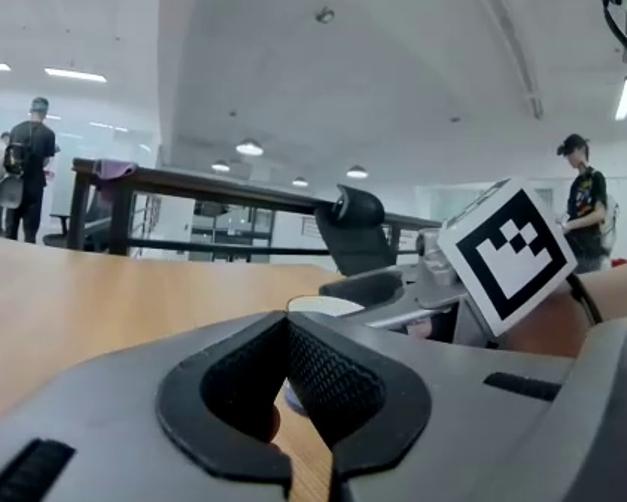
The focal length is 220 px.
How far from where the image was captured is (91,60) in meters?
1.882

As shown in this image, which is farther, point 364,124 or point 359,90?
point 364,124

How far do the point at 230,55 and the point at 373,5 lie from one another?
2156 millimetres

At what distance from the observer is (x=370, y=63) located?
8.673 ft

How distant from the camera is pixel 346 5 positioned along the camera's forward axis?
166.4 cm

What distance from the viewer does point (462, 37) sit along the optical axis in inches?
75.80

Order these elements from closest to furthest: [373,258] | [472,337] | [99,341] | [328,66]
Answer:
[472,337] → [99,341] → [373,258] → [328,66]

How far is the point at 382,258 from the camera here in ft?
3.357

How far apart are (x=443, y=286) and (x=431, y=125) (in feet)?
17.965

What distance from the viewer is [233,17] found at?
1.731 metres

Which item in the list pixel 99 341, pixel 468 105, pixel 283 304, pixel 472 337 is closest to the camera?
pixel 472 337

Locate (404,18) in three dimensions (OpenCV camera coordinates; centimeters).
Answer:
(125.6, -271.9, 179.2)

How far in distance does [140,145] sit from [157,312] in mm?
5360

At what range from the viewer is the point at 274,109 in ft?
12.641

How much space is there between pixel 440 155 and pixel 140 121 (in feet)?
23.112

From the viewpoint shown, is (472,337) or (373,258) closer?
(472,337)

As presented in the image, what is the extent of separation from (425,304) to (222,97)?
469.6cm

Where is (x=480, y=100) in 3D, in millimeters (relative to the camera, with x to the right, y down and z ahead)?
(3288, -2611, 3217)

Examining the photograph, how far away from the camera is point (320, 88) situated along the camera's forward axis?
10.700ft

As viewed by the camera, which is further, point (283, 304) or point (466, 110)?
point (466, 110)

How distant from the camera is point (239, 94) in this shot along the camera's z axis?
3.331 m

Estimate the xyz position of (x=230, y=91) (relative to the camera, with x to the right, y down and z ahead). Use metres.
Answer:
(-1.474, -2.870, 3.229)

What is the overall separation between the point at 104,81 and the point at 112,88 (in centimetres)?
22.9
